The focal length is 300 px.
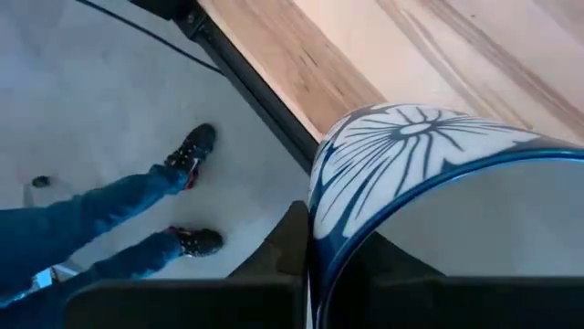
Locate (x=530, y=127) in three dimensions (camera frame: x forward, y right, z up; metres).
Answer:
(0.162, 0.133, 0.021)

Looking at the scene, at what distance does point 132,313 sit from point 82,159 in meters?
1.75

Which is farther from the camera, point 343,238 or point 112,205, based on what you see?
point 112,205

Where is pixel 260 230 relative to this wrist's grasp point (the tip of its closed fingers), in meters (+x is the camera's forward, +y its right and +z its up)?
(1.004, -0.124, -0.224)

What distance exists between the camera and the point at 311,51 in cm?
20.1

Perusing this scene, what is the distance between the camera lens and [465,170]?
0.200 ft

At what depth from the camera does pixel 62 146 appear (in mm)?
1504

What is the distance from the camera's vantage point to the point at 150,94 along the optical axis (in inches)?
49.73

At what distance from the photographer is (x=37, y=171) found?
62.67 inches

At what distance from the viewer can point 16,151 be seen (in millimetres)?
1640

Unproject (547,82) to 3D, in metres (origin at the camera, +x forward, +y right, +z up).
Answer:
(0.158, 0.138, 0.045)

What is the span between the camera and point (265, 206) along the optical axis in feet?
3.60

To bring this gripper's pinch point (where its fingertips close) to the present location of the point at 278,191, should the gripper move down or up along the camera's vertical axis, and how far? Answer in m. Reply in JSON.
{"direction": "down", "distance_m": 0.073}

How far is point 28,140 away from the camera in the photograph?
1.59 m

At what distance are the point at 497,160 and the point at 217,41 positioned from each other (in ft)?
0.71

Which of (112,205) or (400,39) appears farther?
(112,205)

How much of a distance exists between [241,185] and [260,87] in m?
0.93

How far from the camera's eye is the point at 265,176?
1.09 metres

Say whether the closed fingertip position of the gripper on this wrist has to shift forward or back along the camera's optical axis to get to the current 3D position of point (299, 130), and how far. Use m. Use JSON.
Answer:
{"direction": "forward", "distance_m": 0.102}

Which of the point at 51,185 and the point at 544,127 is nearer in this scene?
the point at 544,127

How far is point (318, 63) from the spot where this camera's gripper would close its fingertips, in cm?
12.7

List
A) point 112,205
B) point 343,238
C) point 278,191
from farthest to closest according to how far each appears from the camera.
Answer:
point 278,191 > point 112,205 > point 343,238

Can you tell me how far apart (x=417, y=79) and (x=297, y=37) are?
8.5 cm

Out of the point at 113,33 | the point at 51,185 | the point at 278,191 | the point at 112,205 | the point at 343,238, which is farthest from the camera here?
the point at 51,185

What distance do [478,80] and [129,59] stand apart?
57.03 inches

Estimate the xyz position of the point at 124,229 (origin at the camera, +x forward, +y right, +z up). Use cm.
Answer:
(136.7, -77.0, -29.6)

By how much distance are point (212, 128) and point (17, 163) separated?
1329mm
